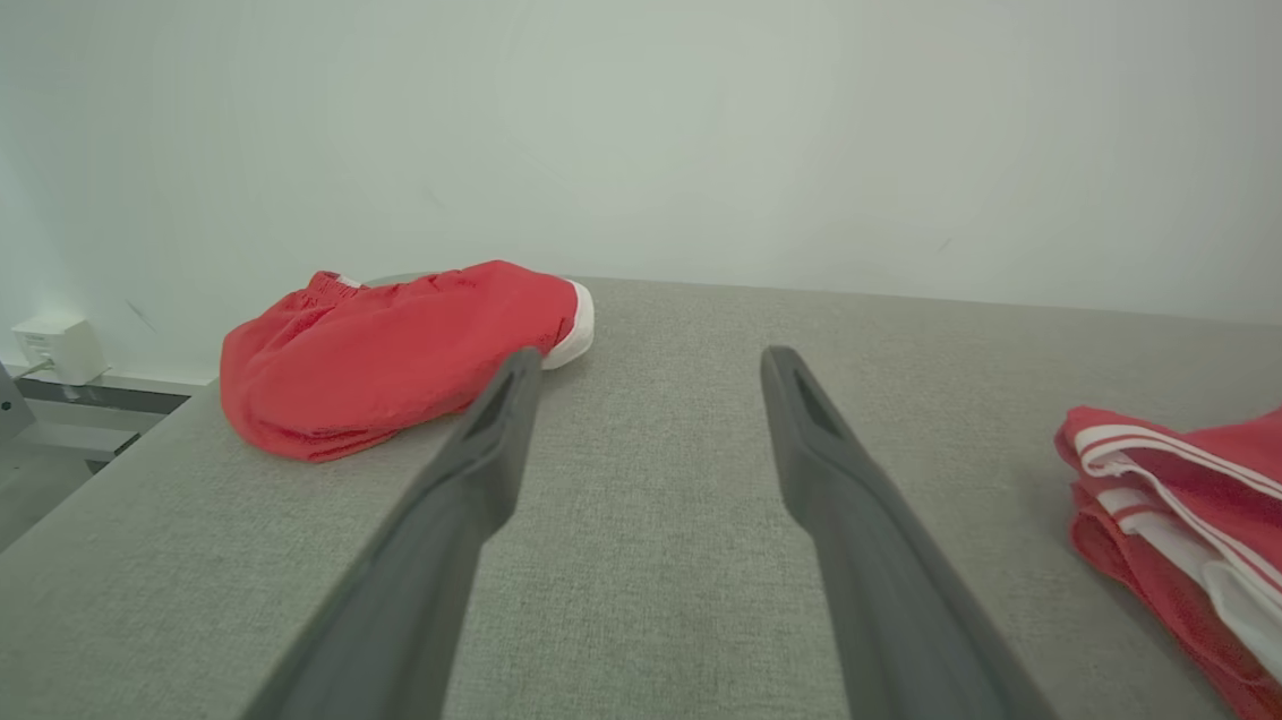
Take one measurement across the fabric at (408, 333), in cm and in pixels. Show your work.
Actual size ≈ 19.2 cm
Edges: (223, 406), (556, 276)
Apparent size = √((556 - 223)² + (406 - 276)²) = 357 px
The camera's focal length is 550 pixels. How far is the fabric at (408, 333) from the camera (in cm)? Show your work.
Depth = focal length × actual size / apparent size = 550 × 19.2 / 357 = 29.6 cm
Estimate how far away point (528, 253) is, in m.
0.655
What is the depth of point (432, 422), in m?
0.299
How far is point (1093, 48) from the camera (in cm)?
51.2
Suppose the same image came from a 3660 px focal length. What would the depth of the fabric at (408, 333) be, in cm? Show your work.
Depth = focal length × actual size / apparent size = 3660 × 19.2 / 357 = 196.8 cm
